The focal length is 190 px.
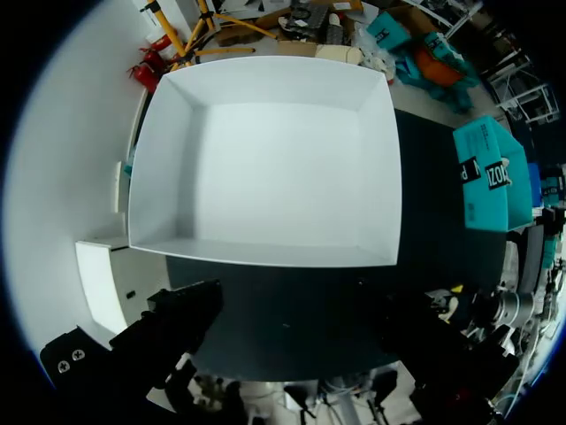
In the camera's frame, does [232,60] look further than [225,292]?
No

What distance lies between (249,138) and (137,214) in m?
0.249

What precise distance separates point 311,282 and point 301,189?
17.9cm

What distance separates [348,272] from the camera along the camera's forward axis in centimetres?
34.8

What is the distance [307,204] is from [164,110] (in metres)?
0.323

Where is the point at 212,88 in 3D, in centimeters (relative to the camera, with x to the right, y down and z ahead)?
(-14.4, -24.6, 27.3)

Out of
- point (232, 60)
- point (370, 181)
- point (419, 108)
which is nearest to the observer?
point (232, 60)

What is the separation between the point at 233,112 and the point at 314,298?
1.375 ft

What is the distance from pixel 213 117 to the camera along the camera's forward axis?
33.9 centimetres

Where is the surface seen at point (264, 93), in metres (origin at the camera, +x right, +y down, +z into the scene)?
(-0.045, -0.242, 0.306)

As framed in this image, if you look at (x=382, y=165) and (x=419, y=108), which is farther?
(x=419, y=108)

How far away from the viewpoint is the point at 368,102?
28.0cm

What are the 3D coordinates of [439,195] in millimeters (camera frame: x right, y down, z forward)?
(377, -55, 349)

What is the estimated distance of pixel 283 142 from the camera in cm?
34.2

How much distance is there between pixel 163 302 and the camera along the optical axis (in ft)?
0.191

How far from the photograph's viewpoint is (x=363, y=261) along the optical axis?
0.228 metres

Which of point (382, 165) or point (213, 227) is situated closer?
point (382, 165)

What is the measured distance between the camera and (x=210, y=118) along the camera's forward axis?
1.113 ft

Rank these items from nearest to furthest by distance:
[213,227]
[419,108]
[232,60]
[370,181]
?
[232,60]
[370,181]
[213,227]
[419,108]

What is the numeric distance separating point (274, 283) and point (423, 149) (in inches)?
18.19

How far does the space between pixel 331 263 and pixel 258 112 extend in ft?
1.041

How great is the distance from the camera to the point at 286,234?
346 mm

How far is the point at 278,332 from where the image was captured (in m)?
0.348
